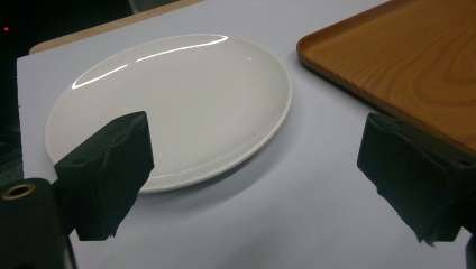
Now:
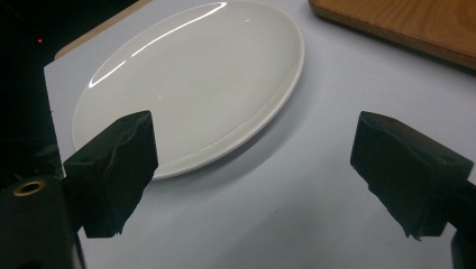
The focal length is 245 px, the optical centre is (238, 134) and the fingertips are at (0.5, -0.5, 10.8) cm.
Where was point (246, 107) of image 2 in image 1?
[233, 135]
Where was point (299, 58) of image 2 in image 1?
[287, 100]
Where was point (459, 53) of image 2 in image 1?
[416, 119]
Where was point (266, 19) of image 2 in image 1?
[260, 59]
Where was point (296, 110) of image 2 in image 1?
[279, 145]
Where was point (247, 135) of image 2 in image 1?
[234, 161]
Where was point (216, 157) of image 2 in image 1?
[200, 179]
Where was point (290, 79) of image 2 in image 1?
[277, 116]
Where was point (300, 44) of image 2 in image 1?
[288, 87]
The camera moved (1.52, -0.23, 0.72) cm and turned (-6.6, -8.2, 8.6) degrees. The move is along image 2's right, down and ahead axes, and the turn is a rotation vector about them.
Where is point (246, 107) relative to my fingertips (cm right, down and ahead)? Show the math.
In image 1: (233, 135)
Lens distortion: small
With the camera's turn undone = (233, 135) rotated by (6.6, 8.2, -8.6) degrees = (266, 105)
Disparity in x = 266 - 246 = 20 px
Pixels from centre = 266 - 238 = 28 px
Depth = (focal length * move right - pixels from centre * move ahead) / disparity = (245 * 1.52 - 28 * 0.72) / 20 = (372.4 - 20.16) / 20 = 352.24 / 20 = 17.6 cm
Right of the camera = (x - centre x) * depth / focal length = (246 - 238) * 17.6 / 245 = 0.6 cm
Down from the camera = (y - centre y) * depth / focal length = (107 - 134) * 17.6 / 245 = -1.9 cm
From the fingertips = (right, down, depth) - fingertips = (0.6, -1.9, 17.6) - (0.5, -0.5, 10.8) = (0.1, -1.4, 6.8) cm
Between the fingers? no
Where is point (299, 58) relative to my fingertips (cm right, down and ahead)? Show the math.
In image 1: (287, 100)
Lens distortion: small
With the camera's turn undone = (287, 100) rotated by (6.6, 8.2, -8.6) degrees = (318, 59)
Disparity in x = 318 - 299 = 19 px
Pixels from centre = 318 - 238 = 80 px
Depth = (focal length * move right - pixels from centre * move ahead) / disparity = (245 * 1.52 - 80 * 0.72) / 19 = (372.4 - 57.6) / 19 = 314.8 / 19 = 16.6 cm
Right of the camera = (x - centre x) * depth / focal length = (299 - 238) * 16.6 / 245 = 4.1 cm
Down from the camera = (y - centre y) * depth / focal length = (58 - 134) * 16.6 / 245 = -5.1 cm
From the fingertips = (right, down, depth) - fingertips = (4.1, -5.1, 16.6) - (0.5, -0.5, 10.8) = (3.6, -4.6, 5.8) cm
Between the fingers? no
